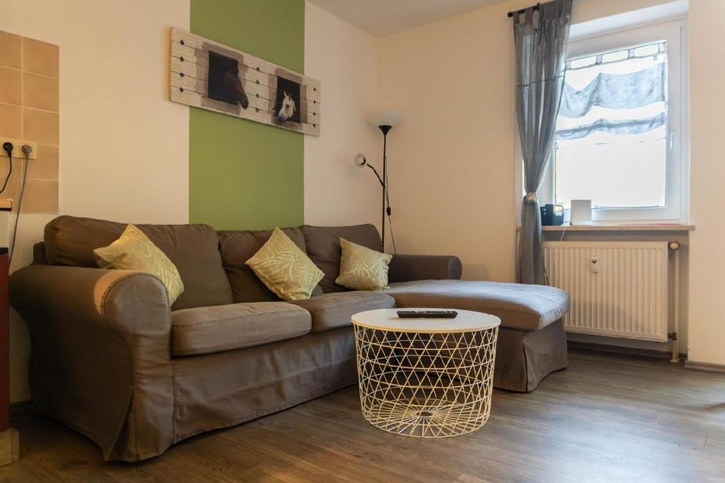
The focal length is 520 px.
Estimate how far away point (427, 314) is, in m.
2.176
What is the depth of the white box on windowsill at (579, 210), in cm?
357.6
